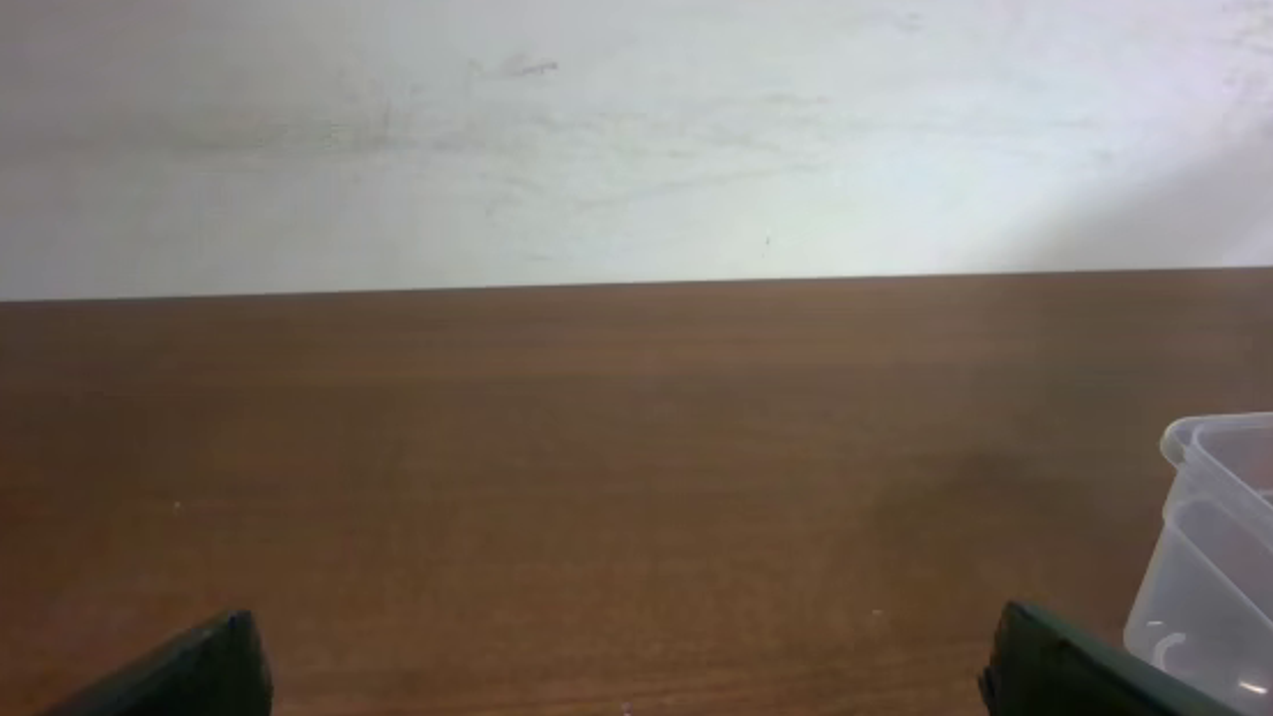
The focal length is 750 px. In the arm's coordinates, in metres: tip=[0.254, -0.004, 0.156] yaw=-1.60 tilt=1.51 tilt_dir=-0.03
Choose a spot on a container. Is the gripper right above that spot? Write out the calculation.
Container: pixel (1248, 579)
Spot straight below the gripper: below the image
Error right in the image ≈ 0.196 m
Error up in the image ≈ 0.108 m
Image right, in the arm's axes = (cos(yaw), sin(yaw)) = (cos(-1.60), sin(-1.60)) = (-0.029, -1.000)
Image up, in the arm's axes = (-sin(yaw), cos(yaw)) = (1.000, -0.029)
Move = error right × image right + error up × image up = 0.196 × (-0.029, -1.000) + 0.108 × (1.000, -0.029) = (0.102, -0.199) m
Target = tip + move = (0.254, -0.004) + (0.102, -0.199) = (0.356, -0.203) m
Distance to move = √(0.102² + (-0.199)²) = 0.224 m
Lined up (within 0.02 m)? 0.224 ≥ 0.02, so no
